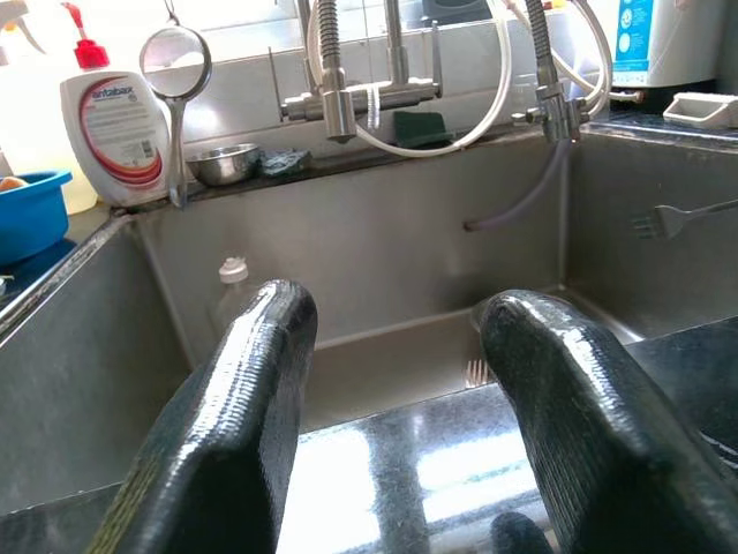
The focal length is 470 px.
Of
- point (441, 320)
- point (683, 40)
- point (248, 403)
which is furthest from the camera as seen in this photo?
point (441, 320)

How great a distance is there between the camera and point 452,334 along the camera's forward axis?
594mm

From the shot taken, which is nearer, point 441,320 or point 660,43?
point 660,43

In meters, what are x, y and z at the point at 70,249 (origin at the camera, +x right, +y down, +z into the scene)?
(-0.254, -0.022, 0.380)

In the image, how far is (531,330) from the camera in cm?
8.1

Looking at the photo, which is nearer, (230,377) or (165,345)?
(230,377)

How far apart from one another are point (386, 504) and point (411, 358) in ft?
1.50

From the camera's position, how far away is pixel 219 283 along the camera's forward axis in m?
0.48

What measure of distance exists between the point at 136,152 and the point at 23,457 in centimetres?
33.3

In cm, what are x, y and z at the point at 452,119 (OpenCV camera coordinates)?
(9.9, -20.2, 59.1)

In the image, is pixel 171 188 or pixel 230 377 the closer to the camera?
pixel 230 377

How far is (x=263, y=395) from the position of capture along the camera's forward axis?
0.06 meters

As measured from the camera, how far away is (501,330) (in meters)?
0.10

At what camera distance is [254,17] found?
1.911ft

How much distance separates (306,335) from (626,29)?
0.62m

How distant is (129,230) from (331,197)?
21.9cm

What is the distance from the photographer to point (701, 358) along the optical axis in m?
0.14

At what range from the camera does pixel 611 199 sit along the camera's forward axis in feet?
1.69

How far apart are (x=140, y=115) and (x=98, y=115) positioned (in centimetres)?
3.8

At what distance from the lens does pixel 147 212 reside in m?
0.49

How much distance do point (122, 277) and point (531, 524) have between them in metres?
0.43

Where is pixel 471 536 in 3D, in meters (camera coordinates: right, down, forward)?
(0.020, 0.056, 0.098)

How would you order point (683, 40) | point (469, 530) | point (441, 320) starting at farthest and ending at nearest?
point (441, 320)
point (683, 40)
point (469, 530)
